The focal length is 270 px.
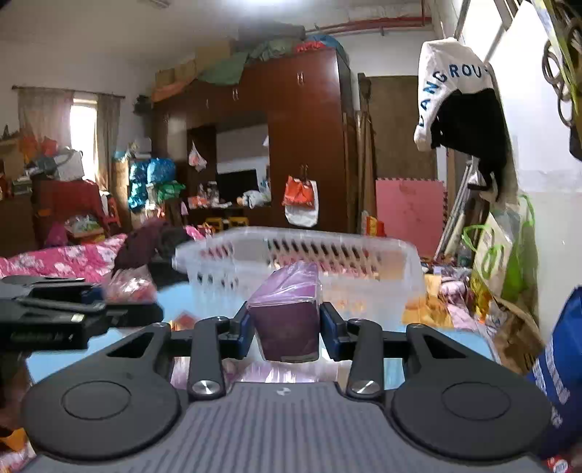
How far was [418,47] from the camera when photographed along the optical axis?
7.053 feet

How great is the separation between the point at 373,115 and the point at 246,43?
168.7 centimetres

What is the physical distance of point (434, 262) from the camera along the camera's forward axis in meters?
1.548

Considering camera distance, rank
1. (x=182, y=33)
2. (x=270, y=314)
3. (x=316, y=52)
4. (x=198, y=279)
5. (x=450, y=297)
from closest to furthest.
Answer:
(x=270, y=314)
(x=198, y=279)
(x=450, y=297)
(x=316, y=52)
(x=182, y=33)

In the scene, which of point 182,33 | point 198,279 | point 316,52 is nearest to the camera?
point 198,279

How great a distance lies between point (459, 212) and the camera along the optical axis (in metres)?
1.564

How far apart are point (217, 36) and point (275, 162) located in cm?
202.9

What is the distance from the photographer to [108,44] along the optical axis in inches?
91.53

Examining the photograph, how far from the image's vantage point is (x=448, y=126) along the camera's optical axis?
3.198 ft

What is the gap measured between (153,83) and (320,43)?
2744 mm

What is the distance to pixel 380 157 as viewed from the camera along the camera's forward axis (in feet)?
8.627

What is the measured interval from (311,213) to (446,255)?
1295 mm

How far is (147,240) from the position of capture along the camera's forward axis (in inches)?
48.96

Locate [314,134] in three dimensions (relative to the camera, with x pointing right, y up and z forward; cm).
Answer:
(25.3, 102.1, 239.2)

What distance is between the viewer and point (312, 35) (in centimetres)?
238.5

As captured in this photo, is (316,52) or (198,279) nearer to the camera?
(198,279)

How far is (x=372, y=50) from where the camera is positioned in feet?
7.834

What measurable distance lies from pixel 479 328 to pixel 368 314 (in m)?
0.915

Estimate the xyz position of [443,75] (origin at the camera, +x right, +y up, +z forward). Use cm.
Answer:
(71.2, 76.7, 91.0)

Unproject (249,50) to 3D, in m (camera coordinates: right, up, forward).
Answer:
(-0.435, 2.205, 2.496)

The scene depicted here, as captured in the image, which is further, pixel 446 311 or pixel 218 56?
pixel 218 56

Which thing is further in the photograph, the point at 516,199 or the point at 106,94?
the point at 106,94

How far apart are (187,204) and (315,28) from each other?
8.775 ft
